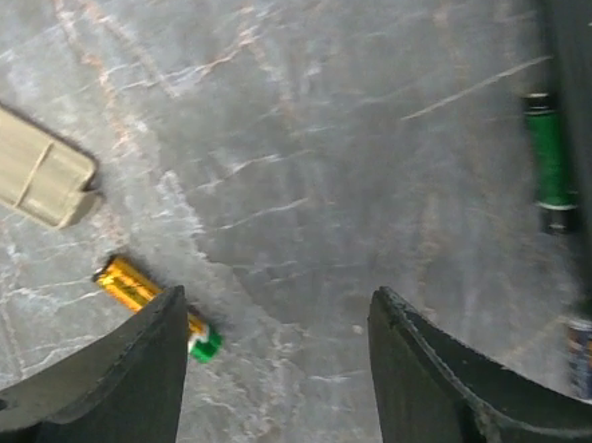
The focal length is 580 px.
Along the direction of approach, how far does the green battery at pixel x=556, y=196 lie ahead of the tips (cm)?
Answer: 2.8 centimetres.
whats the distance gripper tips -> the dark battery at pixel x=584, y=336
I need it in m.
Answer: 0.104 metres.
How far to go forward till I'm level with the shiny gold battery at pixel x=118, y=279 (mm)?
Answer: 12 millimetres.
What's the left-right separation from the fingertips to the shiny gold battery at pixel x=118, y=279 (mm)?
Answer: 45 millimetres to the left.
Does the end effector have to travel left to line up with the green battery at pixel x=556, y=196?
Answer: No.
